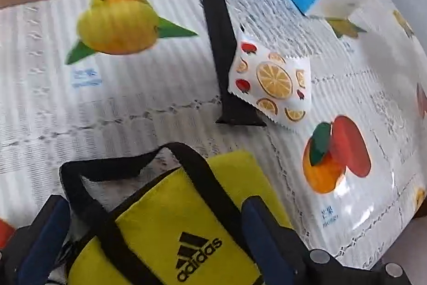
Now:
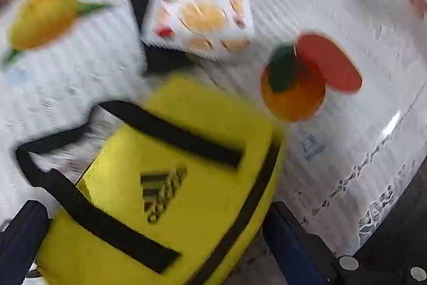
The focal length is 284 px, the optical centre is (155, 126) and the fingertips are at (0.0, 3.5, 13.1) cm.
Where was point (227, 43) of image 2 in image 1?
[289, 111]
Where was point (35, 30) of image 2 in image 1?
[108, 31]
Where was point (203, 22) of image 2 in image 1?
[275, 86]
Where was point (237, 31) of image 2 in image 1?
[298, 101]
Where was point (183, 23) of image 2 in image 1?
[259, 81]
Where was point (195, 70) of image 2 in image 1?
[258, 129]
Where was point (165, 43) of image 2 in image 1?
[242, 96]
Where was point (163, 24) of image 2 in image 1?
[242, 76]
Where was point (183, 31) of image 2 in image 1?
[258, 89]
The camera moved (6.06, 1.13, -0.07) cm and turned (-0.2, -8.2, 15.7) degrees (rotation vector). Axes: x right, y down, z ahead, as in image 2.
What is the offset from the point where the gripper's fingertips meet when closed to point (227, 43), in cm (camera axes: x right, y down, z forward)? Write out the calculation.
Same point in image 1: (289, 111)
Lens distortion: too large to triangulate
Depth: about 15.4 cm
Right of the camera: about 4.2 cm
Down from the camera: about -4.8 cm
From the fingertips = (right, down, depth) - fingertips = (4.2, -4.8, 15.4) - (0.0, 3.5, 13.1) = (4.2, -8.3, 2.3) cm
Between the fingers? no
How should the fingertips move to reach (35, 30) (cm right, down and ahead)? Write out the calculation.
Same point in image 1: (108, 31)
Lens distortion: too large to triangulate
Depth: about 17.2 cm
Right of the camera: about -8.1 cm
Down from the camera: about -6.5 cm
From the fingertips = (right, down, depth) - fingertips = (-8.1, -6.5, 17.2) - (0.0, 3.5, 13.1) = (-8.1, -10.0, 4.1) cm
Between the fingers? no
